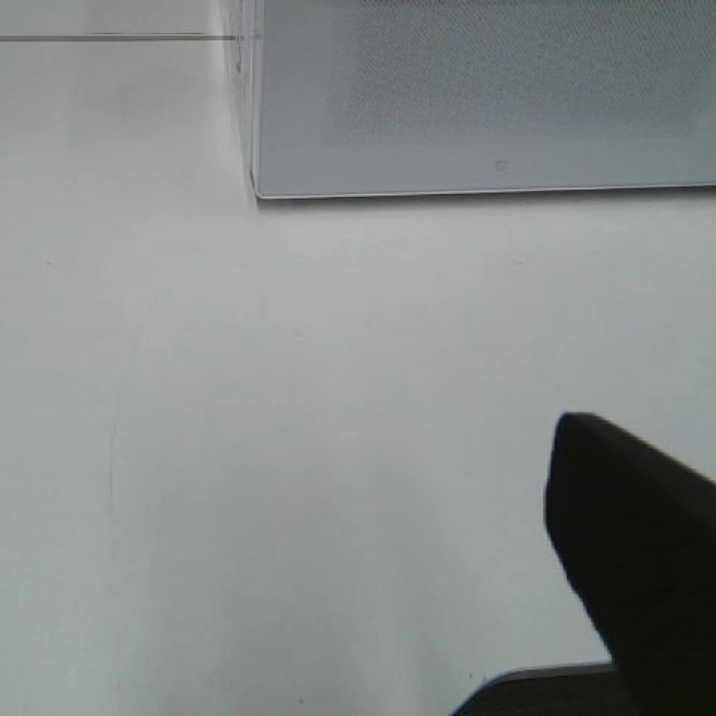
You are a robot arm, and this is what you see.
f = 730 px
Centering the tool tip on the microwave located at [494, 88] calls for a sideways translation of 6.0 inches to the right.
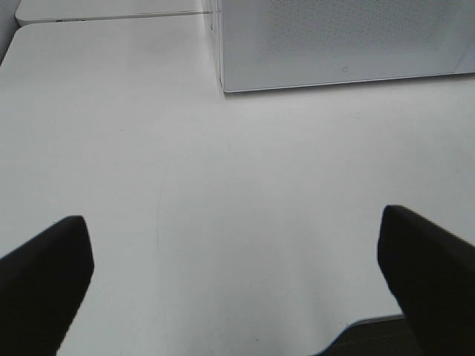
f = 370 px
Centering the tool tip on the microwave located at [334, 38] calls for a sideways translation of 5.2 inches to the right.
